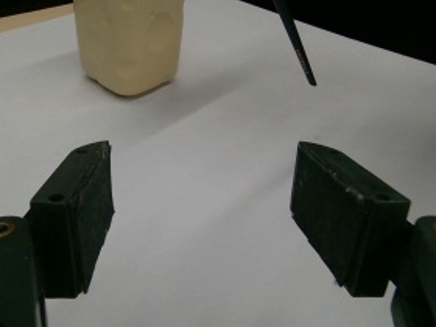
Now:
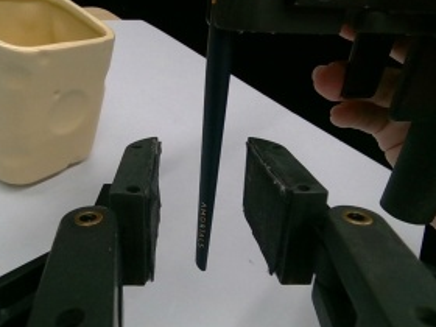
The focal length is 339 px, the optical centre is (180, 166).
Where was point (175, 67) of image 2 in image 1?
[235, 18]
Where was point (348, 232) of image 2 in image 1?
on the gripper
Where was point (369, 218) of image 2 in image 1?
on the gripper
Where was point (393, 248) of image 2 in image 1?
on the gripper
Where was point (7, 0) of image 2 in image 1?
out of view
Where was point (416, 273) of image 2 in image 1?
on the gripper
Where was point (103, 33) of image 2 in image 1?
out of view
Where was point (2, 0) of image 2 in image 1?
out of view
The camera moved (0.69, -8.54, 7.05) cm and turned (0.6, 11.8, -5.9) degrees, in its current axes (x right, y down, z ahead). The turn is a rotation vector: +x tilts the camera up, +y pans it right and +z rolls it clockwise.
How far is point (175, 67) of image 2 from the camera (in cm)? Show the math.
Match in image 1: (235, 18)
Lens distortion: small
Corrected for the turn = (235, 18) rotated by (-0.6, -11.8, 5.9) degrees = (179, 27)
Parallax in y = 27 - 67 = -40 px
Pixels from centre = 27 - 166 = -139 px
Depth = (focal length * move down - pixels from centre * move ahead) / parallax = (339 * (-8.54) - (-139) * 7.05) / (-40) = (-2895.06 - (-979.95)) / (-40) = -1915.11 / (-40) = 47.9 cm
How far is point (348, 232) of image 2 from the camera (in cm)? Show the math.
Match in image 1: it moves with the camera, so can't triangulate
Depth by eye ~ 6.8 cm
